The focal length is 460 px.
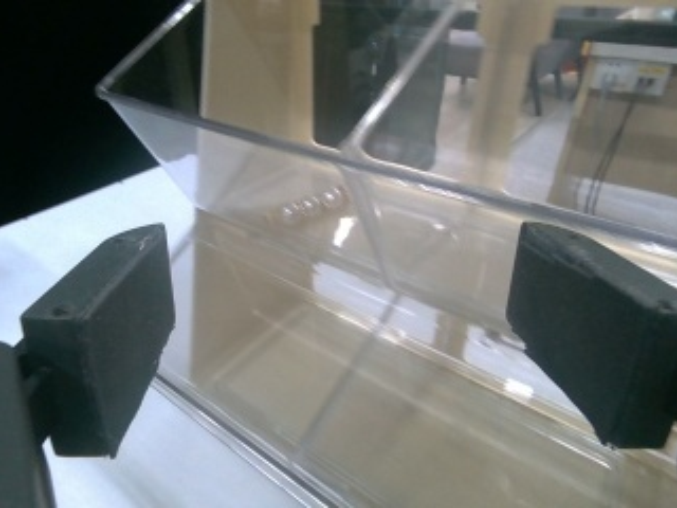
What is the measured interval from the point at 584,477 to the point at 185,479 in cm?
22.7

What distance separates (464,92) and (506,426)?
203 millimetres

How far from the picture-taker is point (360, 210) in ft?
0.509

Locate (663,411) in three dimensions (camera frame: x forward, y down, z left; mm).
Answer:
(75, 25, -50)

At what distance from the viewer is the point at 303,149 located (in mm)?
139

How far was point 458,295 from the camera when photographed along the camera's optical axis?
181 millimetres

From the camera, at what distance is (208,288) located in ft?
0.916

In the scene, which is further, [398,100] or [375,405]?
[375,405]

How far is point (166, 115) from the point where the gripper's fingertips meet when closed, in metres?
0.105

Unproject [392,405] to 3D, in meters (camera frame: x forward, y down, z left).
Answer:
(0.305, 0.100, -0.035)

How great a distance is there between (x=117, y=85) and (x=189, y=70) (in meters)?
0.045

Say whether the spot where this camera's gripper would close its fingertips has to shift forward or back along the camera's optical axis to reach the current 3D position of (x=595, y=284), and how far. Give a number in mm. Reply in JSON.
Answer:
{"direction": "back", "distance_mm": 33}

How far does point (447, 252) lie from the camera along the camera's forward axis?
0.156m

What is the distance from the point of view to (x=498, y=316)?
18.1 cm

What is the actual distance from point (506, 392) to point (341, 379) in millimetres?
111

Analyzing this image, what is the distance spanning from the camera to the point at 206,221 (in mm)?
264

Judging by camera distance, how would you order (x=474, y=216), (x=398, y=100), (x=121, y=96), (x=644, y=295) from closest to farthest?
(x=644, y=295) < (x=474, y=216) < (x=398, y=100) < (x=121, y=96)

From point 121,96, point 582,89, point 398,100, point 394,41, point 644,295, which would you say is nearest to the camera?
point 644,295

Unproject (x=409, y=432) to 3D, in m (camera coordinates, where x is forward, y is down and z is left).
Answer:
(0.288, 0.111, -0.044)

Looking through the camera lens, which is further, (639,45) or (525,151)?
(525,151)

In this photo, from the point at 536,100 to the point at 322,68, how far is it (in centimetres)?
13.1

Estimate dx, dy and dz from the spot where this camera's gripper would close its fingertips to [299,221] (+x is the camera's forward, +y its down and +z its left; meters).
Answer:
(0.083, -0.020, 0.018)

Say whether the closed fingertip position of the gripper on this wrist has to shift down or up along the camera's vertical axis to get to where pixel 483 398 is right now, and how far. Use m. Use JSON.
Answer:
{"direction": "down", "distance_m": 0.090}

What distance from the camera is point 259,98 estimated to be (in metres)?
0.278

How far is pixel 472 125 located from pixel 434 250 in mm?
109

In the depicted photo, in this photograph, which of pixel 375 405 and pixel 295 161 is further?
pixel 375 405

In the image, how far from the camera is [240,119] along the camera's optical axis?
0.270 metres
